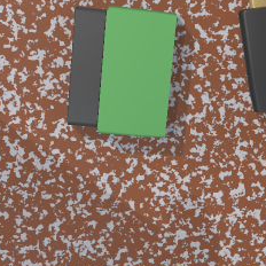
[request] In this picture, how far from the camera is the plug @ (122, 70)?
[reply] 0.202 m from the camera.
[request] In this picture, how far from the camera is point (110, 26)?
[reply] 0.199 m from the camera.
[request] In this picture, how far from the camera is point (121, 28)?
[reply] 0.200 m from the camera.
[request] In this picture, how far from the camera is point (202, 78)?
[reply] 0.210 m from the camera.
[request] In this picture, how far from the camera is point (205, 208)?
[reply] 0.218 m from the camera.
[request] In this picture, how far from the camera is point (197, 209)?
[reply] 0.218 m from the camera.
